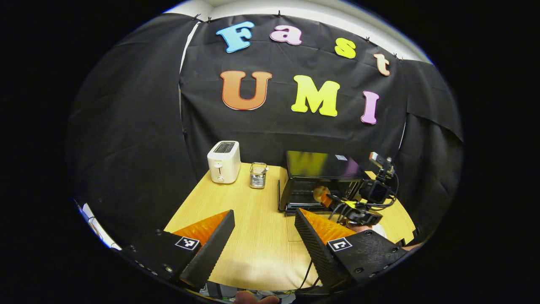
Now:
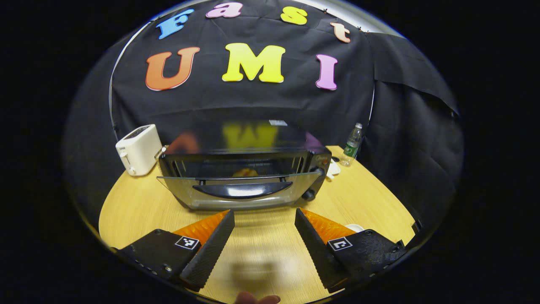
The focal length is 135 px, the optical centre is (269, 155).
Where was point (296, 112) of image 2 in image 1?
[344, 142]
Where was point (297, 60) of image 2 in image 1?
[348, 96]
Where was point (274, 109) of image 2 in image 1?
[328, 138]
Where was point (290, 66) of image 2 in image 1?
[342, 101]
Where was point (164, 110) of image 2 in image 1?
[240, 128]
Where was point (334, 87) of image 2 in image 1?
[374, 121]
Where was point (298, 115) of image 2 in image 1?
[345, 145]
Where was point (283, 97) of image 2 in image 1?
[335, 128]
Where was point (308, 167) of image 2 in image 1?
[358, 189]
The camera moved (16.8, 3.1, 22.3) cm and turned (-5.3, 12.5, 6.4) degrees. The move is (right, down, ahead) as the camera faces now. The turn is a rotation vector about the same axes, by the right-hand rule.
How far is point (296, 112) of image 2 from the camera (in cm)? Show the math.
Same point in image 1: (344, 142)
Lens distortion: too large to triangulate
Depth ≈ 71.1 cm
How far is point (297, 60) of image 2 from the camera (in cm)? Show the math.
Same point in image 1: (348, 96)
Lens distortion: too large to triangulate
Depth ≈ 56.8 cm
